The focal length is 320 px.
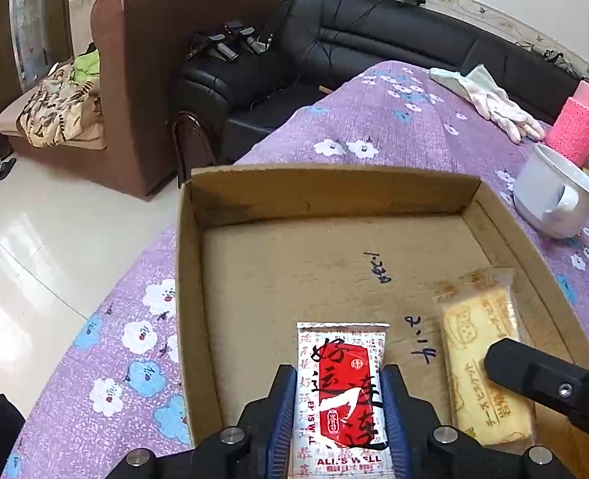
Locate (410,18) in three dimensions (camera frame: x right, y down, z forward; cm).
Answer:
(43.1, -95.5, 105.0)

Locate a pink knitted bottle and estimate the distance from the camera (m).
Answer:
(577, 119), 0.327 m

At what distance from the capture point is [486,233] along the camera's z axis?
0.681 ft

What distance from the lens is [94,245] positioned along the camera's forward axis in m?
1.114

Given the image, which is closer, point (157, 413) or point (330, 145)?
point (157, 413)

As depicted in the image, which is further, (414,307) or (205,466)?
(414,307)

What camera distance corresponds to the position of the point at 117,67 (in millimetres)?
848

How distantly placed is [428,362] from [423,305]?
0.116ft

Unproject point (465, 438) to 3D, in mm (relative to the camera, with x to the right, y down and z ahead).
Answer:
(44, 51, 63)

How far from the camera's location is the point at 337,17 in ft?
3.797

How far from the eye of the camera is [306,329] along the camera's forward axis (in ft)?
0.419

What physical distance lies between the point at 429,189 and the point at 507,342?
13.5cm

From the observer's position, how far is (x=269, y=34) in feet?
4.156

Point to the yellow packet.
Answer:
[483, 346]

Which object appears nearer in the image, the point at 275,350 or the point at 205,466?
the point at 205,466

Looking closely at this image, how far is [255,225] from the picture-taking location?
0.635 ft

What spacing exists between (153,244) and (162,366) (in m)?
0.080

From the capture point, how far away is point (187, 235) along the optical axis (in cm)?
15.1

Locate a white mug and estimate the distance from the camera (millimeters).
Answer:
(556, 195), 197 millimeters

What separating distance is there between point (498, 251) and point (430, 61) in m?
1.270

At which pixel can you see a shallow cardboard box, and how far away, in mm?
(325, 182), 187 mm
